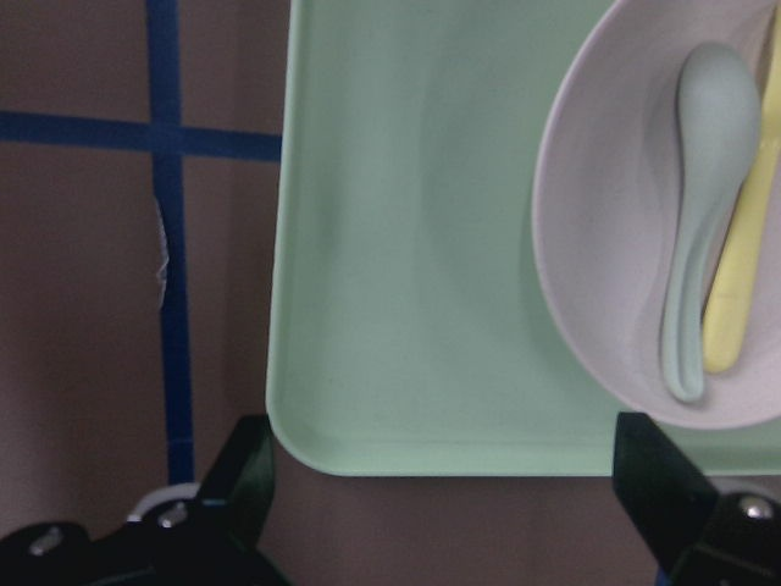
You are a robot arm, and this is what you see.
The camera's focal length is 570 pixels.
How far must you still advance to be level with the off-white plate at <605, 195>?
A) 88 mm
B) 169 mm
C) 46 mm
A

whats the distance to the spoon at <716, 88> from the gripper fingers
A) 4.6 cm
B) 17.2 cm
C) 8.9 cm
B

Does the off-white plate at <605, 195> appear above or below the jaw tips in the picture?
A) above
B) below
A

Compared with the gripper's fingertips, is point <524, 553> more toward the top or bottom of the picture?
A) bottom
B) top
A

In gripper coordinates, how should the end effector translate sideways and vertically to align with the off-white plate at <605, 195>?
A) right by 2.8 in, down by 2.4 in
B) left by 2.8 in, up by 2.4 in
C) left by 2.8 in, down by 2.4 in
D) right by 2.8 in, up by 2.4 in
D

